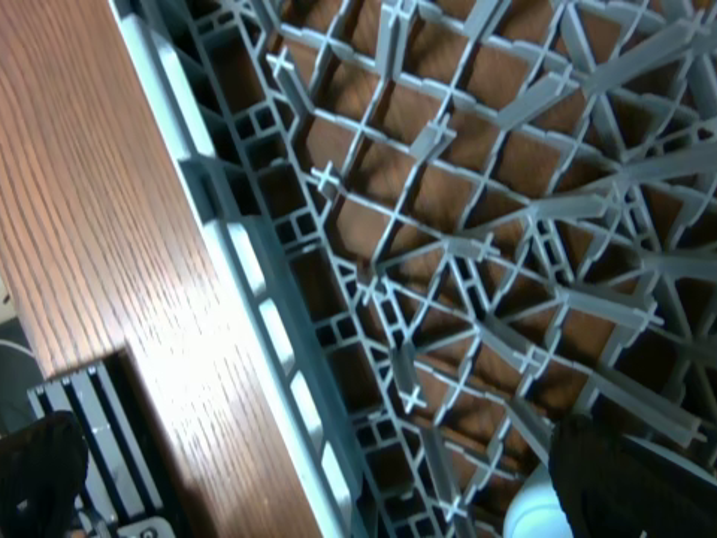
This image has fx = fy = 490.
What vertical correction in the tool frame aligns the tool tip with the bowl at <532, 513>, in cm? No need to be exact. down: 14 cm
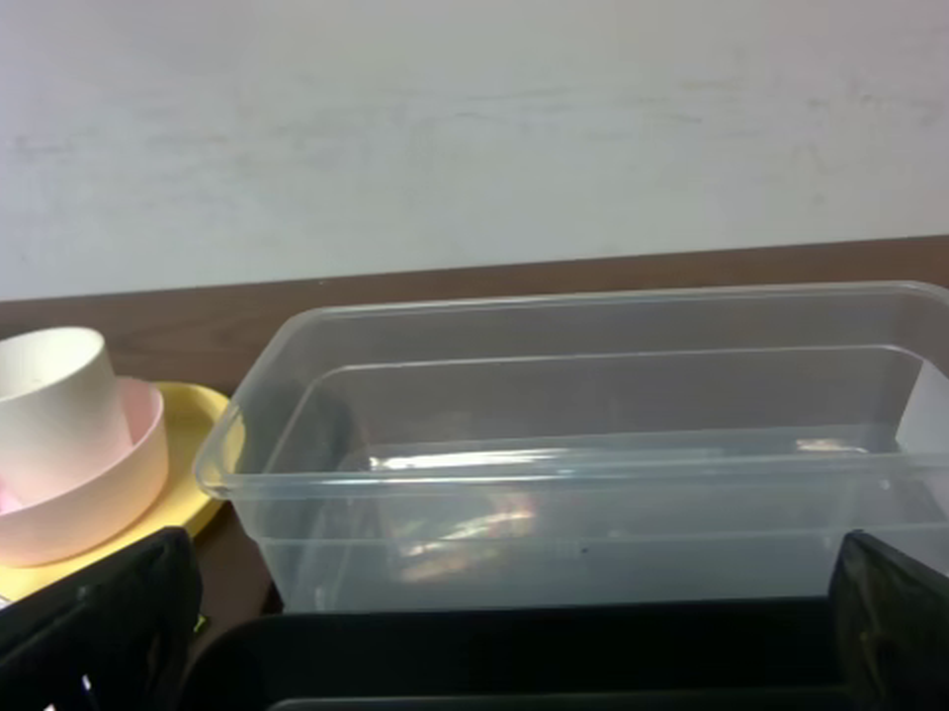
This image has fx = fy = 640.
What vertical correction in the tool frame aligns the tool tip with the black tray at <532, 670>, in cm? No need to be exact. down: 14 cm
